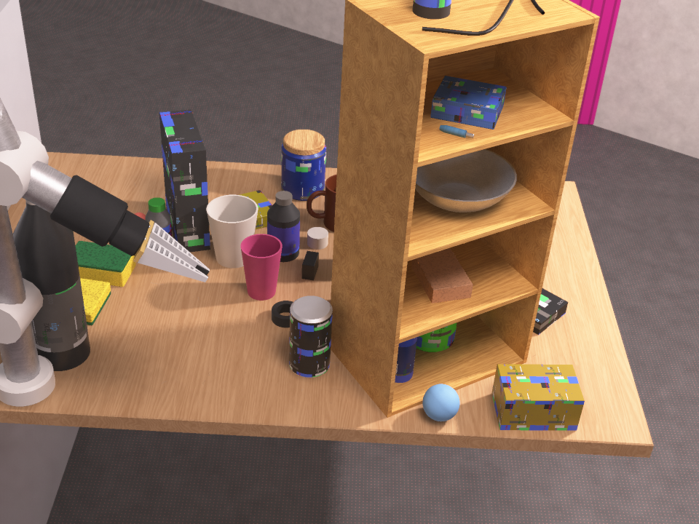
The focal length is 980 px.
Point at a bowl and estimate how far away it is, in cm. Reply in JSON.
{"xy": [466, 181], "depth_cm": 147.5}
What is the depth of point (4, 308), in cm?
137.4
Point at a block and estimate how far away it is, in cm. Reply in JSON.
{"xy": [310, 266], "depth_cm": 174.6}
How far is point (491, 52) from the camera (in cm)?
144.9
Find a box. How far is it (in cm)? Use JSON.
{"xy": [536, 397], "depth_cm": 145.8}
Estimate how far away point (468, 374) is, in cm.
157.6
